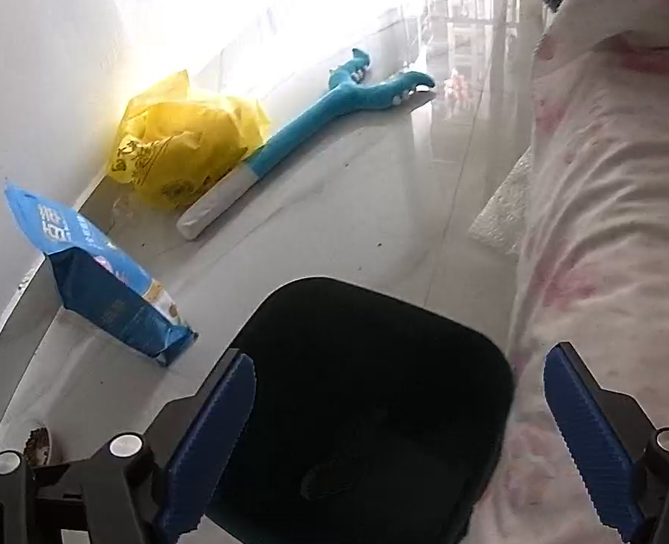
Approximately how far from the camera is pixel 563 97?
0.321 metres

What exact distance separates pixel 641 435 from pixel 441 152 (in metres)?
0.848

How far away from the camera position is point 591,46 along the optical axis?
257mm

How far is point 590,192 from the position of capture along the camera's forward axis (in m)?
0.226

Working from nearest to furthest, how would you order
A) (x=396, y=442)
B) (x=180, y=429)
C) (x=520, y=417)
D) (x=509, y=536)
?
(x=180, y=429), (x=509, y=536), (x=520, y=417), (x=396, y=442)

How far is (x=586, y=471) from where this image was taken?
8.1 centimetres

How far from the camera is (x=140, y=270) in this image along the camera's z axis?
671 millimetres

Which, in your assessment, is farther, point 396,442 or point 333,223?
point 333,223

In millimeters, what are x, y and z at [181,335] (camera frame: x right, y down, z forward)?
(-250, 105, 718)

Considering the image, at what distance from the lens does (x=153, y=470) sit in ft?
0.250

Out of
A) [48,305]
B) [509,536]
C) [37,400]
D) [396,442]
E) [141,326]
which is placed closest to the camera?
[509,536]

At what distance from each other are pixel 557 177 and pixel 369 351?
0.208 meters

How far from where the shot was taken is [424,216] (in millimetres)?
775

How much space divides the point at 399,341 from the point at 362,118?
0.715 meters

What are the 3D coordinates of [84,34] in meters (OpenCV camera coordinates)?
(-0.526, -0.455, 0.741)

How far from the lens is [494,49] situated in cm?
105.4

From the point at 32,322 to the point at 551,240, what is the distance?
909 mm

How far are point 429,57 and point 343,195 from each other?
0.523 m

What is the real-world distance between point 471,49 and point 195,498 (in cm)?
123.0

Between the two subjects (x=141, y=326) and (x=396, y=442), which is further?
(x=141, y=326)

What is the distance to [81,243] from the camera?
57.4 cm

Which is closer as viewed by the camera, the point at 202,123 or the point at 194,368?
the point at 194,368

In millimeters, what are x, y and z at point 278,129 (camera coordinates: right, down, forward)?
(-132, -316, 994)
